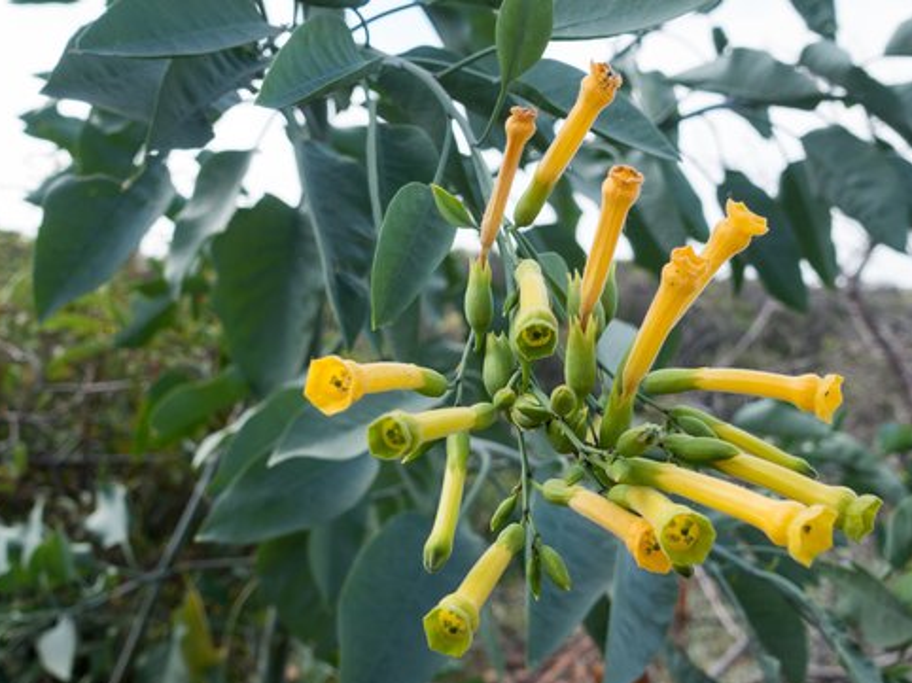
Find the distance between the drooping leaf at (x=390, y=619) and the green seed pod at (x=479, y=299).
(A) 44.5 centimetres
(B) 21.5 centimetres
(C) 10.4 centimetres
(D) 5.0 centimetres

C

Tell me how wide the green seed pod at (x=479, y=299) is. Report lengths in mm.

5 millimetres

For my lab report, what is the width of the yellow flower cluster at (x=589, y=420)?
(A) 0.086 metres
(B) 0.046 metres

A

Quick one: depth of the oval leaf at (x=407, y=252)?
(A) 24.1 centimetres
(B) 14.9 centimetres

A

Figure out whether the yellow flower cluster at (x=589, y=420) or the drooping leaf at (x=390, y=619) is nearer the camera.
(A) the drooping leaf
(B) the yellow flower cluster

B

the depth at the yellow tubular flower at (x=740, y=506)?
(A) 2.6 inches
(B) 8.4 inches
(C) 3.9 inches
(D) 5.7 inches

B

